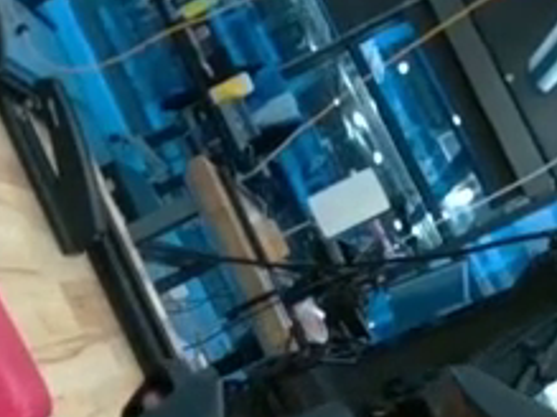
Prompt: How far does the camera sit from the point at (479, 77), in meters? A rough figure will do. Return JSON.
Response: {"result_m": 3.91}

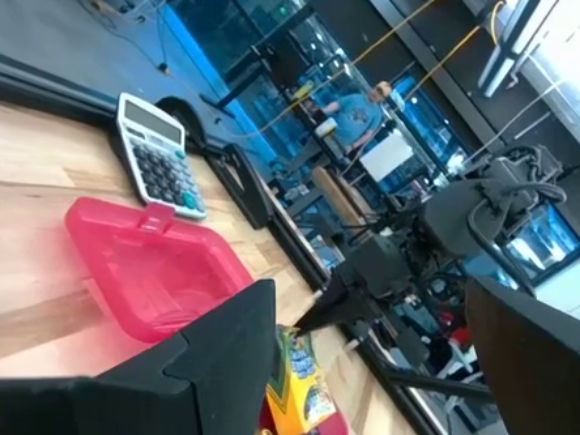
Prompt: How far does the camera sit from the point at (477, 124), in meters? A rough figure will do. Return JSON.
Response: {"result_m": 3.59}

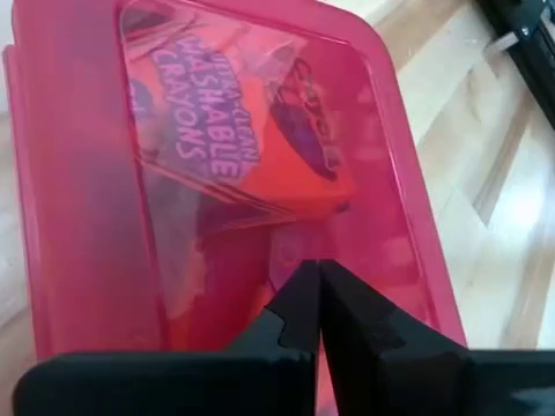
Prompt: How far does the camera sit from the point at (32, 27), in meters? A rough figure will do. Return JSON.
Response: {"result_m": 0.11}

